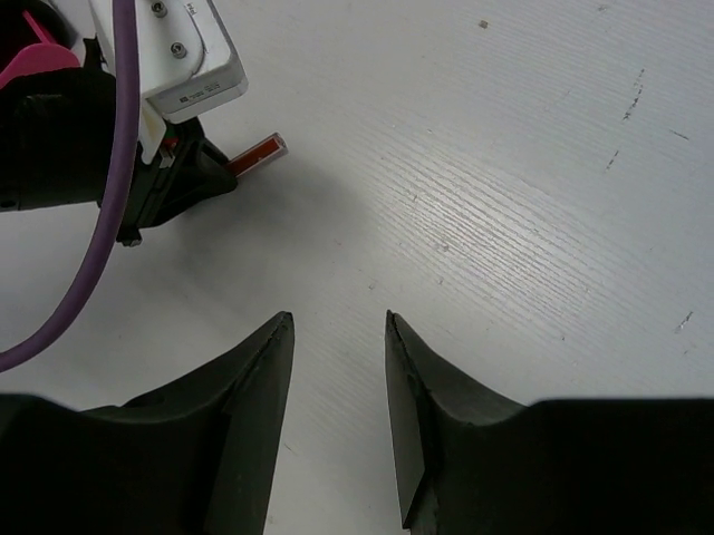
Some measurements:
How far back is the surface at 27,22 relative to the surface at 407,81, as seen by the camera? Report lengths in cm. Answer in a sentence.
Along the optical axis, the surface at 27,22 is offset behind the surface at 407,81 by 6.3 centimeters.
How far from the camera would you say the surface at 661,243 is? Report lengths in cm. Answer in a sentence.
From where the picture was taken, the surface at 661,243 is about 25.6 centimeters away.
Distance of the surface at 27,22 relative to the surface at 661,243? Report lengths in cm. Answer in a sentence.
A straight line from the surface at 661,243 to the surface at 27,22 would be 51.8 centimeters long.
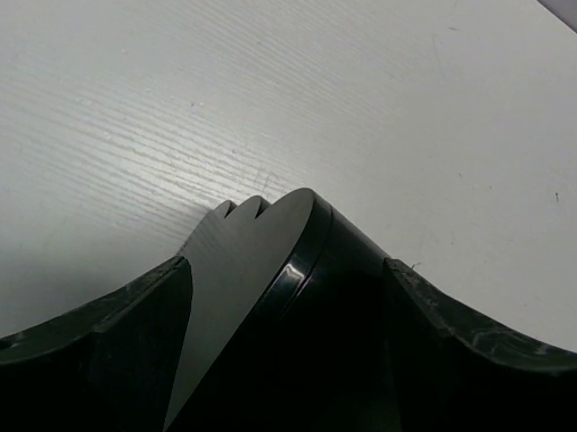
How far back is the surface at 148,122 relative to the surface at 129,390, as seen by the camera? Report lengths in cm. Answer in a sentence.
Along the optical axis, the surface at 148,122 is offset behind the surface at 129,390 by 19.9 centimeters.
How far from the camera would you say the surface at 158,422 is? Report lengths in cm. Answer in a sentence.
From where the picture was taken, the surface at 158,422 is about 11.7 centimeters away.
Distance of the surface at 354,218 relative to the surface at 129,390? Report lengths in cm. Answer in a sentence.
A straight line from the surface at 129,390 to the surface at 354,218 would be 27.1 centimeters long.
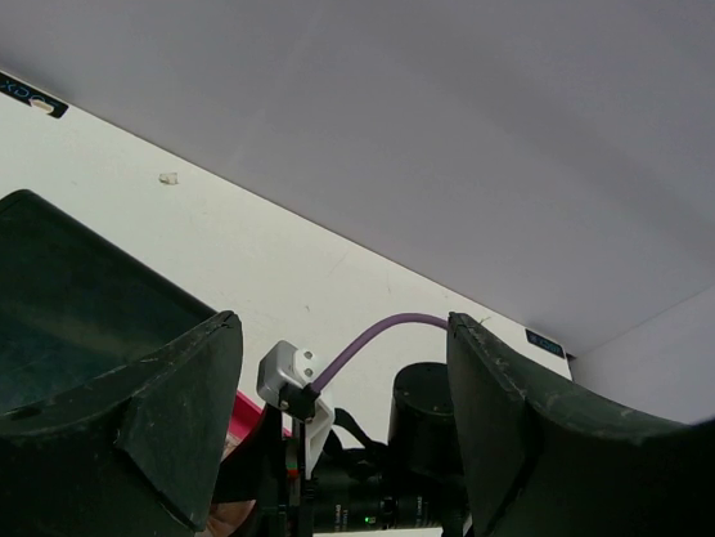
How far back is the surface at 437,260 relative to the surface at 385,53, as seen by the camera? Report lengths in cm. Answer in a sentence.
Along the optical axis, the surface at 437,260 is offset behind the surface at 385,53 by 26.6 centimeters.
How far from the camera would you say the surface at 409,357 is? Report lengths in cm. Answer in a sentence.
From where the picture was taken, the surface at 409,357 is about 77.9 centimeters away.
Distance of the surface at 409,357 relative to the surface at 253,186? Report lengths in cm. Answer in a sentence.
A straight line from the surface at 253,186 to the surface at 409,357 would be 35.6 centimeters long.
